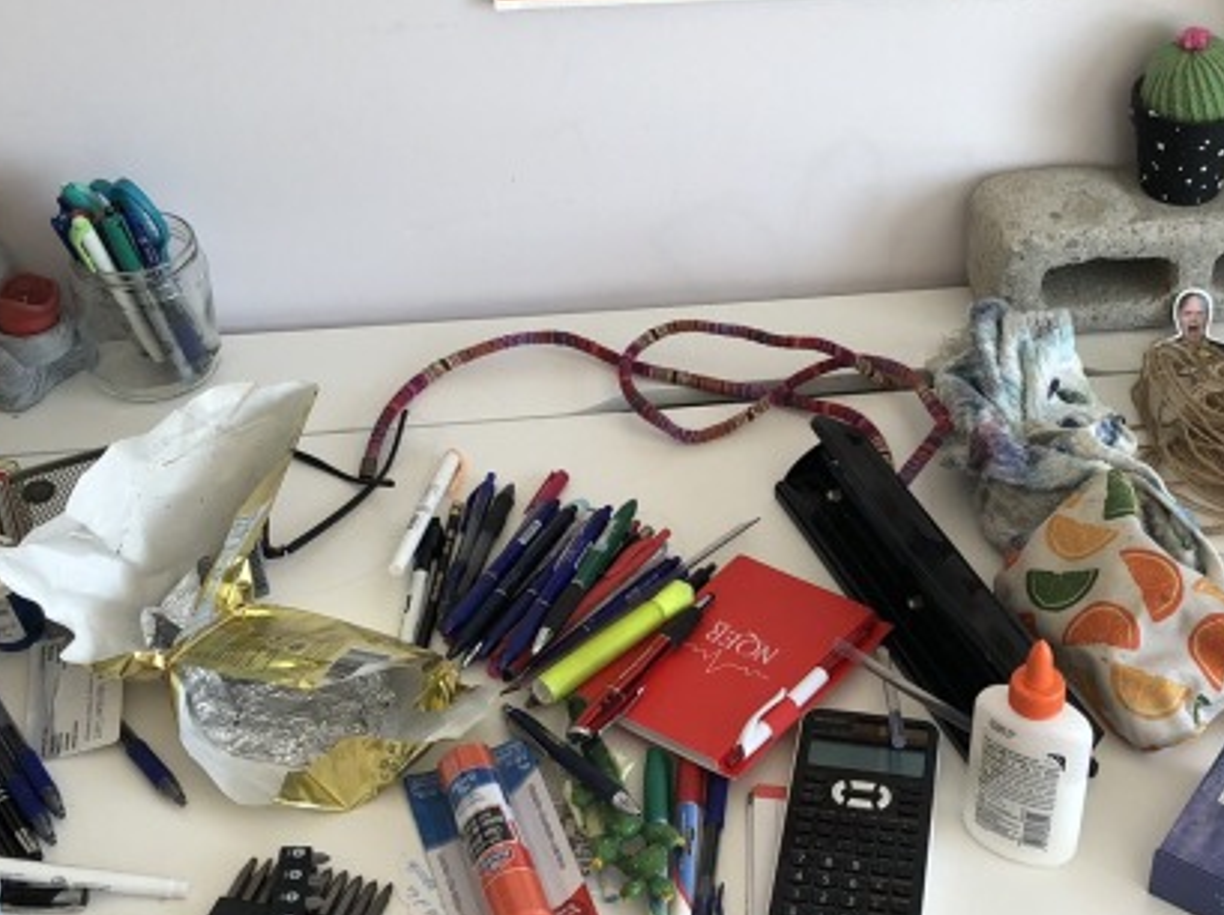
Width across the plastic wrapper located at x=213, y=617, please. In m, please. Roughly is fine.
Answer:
0.2m
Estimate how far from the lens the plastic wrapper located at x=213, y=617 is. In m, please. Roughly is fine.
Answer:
1.6m
